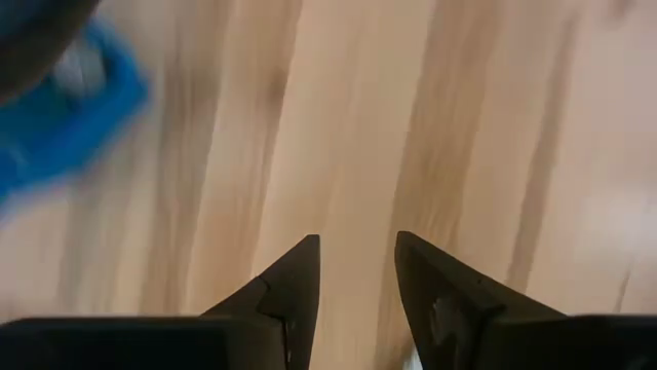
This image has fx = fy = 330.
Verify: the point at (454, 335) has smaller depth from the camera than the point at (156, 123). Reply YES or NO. YES
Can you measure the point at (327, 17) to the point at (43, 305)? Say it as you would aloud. Two hundred eighty millimetres
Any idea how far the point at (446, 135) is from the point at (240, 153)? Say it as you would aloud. One hundred forty-three millimetres
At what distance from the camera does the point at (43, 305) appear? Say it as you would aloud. Two hundred twenty-eight millimetres
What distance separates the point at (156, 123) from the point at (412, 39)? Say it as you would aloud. One hundred eighty-five millimetres
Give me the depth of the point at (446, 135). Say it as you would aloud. Two hundred thirty-one millimetres
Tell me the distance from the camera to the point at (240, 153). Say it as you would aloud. Two hundred twenty-eight millimetres
